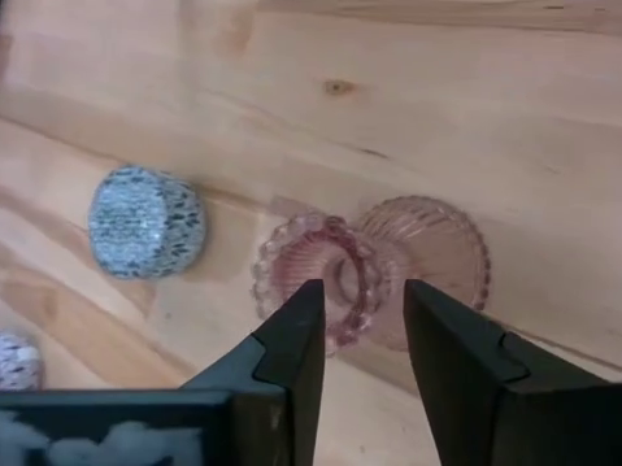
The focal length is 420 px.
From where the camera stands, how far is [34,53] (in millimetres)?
359

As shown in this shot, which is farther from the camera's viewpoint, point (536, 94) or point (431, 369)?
point (536, 94)

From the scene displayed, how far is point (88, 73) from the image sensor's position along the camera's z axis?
12.60 inches

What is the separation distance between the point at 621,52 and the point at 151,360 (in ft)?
0.939

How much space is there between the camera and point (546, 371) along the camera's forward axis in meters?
0.061

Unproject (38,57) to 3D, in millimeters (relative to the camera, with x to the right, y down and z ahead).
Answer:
(-224, -144, 356)

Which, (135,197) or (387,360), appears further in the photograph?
(135,197)

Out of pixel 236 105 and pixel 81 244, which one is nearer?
pixel 236 105

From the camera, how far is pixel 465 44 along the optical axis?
18.2 centimetres

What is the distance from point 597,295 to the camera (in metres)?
0.152

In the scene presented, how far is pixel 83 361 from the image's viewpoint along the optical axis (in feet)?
0.988

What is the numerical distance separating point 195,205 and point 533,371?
204 millimetres

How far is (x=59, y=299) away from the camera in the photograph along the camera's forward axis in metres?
0.320

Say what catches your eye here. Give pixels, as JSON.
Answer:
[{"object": "pink glass holder", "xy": [366, 270]}]

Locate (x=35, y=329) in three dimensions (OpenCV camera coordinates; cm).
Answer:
(-20.9, 7.3, 33.2)

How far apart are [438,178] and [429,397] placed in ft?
0.384

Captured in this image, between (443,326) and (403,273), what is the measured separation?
0.367ft

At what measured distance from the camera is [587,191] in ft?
0.510
